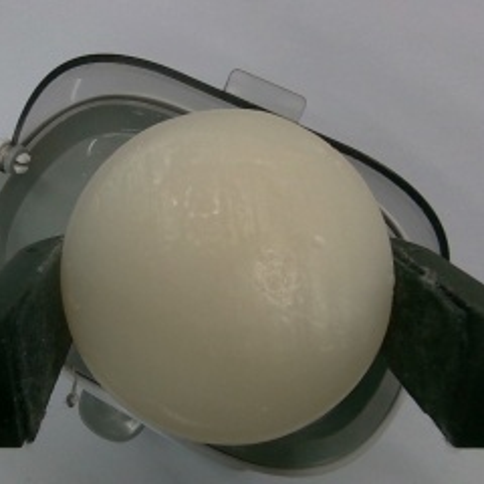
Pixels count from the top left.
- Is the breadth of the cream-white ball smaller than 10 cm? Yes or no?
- Yes
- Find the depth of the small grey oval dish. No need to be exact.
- 13 cm or so.
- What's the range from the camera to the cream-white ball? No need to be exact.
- It's about 7 cm away.
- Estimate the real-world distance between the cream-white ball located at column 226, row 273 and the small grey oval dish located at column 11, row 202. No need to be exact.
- They're about 9 cm apart.
